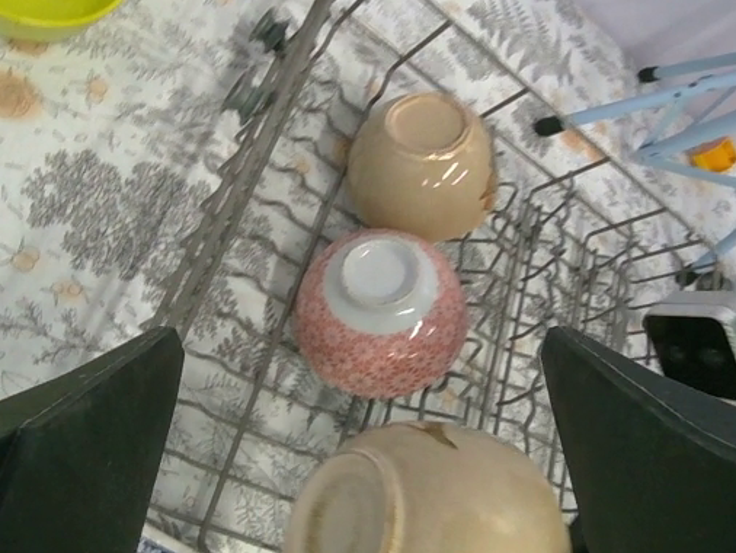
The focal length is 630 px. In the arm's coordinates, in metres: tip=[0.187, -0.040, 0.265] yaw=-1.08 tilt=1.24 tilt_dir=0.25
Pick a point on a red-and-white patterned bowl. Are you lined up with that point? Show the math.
Red-and-white patterned bowl: pixel (378, 301)
Where the gripper would land if it went straight down: (118, 395)
Offset right in the image: about 0.120 m
Offset up in the image: about 0.053 m
Image right, in the arm's axes = (cos(yaw), sin(yaw)) = (cos(-1.08), sin(-1.08)) = (0.471, -0.882)
Image up, in the arm's axes = (-sin(yaw), cos(yaw)) = (0.882, 0.471)
Move = offset right * image right + offset up * image up = 0.120 * (0.471, -0.882) + 0.053 * (0.882, 0.471) = (0.103, -0.081) m
Goal = tip + move = (0.187, -0.040) + (0.103, -0.081) = (0.290, -0.121) m
Distance to move = sqrt(0.103^2 + (-0.081)^2) = 0.131 m
Lined up (within 0.02 m)? 0.131 >= 0.02, so no
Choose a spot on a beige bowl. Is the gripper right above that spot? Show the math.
Beige bowl: pixel (425, 512)
Where the gripper would land if it went straight down: (118, 395)
Offset right in the image: about 0.057 m
Offset up in the image: about -0.048 m
Image right, in the arm's axes = (cos(yaw), sin(yaw)) = (cos(-1.08), sin(-1.08)) = (0.471, -0.882)
Image up, in the arm's axes = (-sin(yaw), cos(yaw)) = (0.882, 0.471)
Move = offset right * image right + offset up * image up = 0.057 * (0.471, -0.882) + (-0.048) * (0.882, 0.471) = (-0.015, -0.073) m
Goal = tip + move = (0.187, -0.040) + (-0.015, -0.073) = (0.172, -0.113) m
Distance to move = sqrt((-0.015)^2 + (-0.073)^2) = 0.075 m
Lined up (within 0.02 m)? 0.075 >= 0.02, so no
